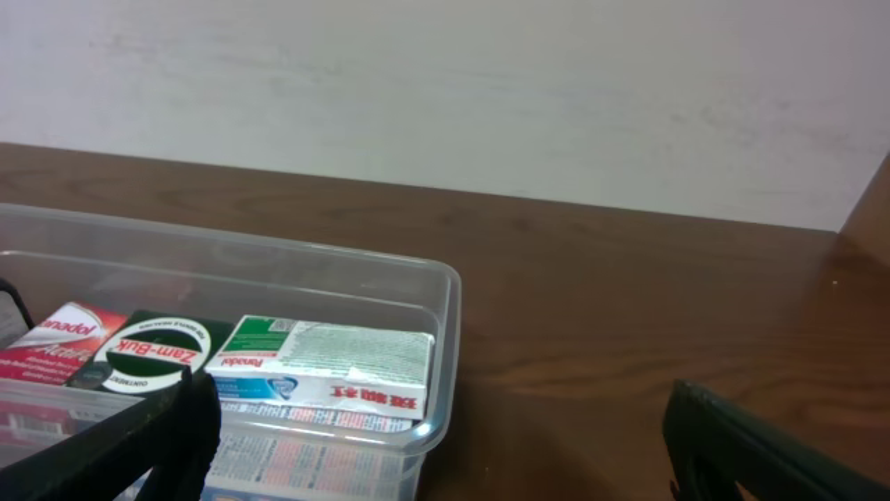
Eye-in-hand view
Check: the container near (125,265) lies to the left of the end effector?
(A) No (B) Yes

(B)

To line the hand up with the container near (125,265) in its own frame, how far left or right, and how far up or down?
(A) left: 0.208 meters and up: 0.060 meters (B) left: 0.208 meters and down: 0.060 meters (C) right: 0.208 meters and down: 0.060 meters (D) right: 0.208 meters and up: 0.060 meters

(B)

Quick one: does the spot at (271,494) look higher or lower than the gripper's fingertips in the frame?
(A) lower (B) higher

(A)

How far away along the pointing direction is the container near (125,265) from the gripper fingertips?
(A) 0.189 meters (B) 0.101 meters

(A)

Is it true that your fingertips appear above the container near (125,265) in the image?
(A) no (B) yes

(A)

